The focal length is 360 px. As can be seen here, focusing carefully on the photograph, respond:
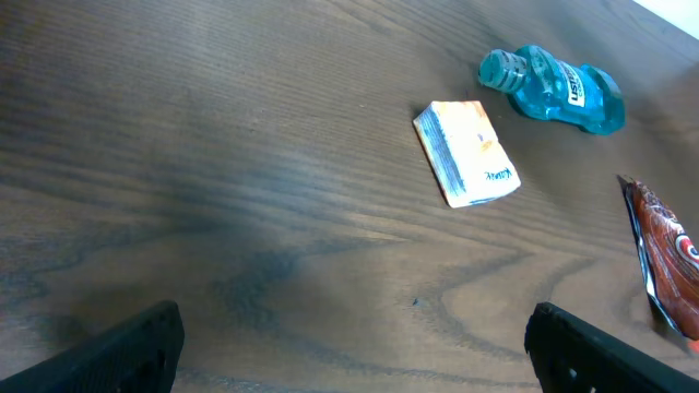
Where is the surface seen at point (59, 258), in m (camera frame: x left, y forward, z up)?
(0.118, 0.141, -0.025)

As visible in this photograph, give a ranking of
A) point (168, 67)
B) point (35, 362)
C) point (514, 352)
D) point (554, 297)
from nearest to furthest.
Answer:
point (35, 362) → point (168, 67) → point (514, 352) → point (554, 297)

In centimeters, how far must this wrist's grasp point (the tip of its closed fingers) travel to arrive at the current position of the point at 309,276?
9.1

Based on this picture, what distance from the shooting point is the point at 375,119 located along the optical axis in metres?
0.248

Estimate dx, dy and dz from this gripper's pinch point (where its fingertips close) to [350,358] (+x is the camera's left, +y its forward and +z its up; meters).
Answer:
(0.000, 0.081, -0.047)

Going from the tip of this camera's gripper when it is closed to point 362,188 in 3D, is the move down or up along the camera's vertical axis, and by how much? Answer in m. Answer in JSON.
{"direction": "up", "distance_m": 0.039}

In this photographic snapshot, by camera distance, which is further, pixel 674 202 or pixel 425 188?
pixel 674 202

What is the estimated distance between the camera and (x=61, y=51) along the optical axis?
17.3cm

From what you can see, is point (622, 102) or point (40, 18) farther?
point (622, 102)

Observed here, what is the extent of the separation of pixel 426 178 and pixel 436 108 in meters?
0.048

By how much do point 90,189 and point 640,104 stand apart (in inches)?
24.10

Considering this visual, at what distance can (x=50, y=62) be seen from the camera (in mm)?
169

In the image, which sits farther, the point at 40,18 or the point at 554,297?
the point at 554,297

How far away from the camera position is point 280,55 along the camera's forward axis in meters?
0.233

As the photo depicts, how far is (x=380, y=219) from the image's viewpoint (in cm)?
21.7

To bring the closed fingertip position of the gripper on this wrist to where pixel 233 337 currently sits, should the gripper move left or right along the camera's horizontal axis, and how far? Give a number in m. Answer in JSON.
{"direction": "left", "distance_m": 0.052}

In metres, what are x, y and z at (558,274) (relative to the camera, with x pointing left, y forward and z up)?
(-0.158, 0.269, -0.059)

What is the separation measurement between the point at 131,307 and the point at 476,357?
183 millimetres

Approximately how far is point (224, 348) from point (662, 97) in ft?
2.200

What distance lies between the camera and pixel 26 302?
0.432ft

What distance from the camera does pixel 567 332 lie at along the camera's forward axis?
0.077 m

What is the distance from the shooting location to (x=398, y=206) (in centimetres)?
22.7

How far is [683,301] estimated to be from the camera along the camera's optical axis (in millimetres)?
291

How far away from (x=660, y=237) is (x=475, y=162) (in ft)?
0.730

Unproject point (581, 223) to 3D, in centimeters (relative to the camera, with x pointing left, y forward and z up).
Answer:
(-20.1, 30.9, -2.3)

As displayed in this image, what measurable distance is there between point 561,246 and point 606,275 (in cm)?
5.3

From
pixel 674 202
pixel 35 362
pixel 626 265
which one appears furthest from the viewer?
pixel 674 202
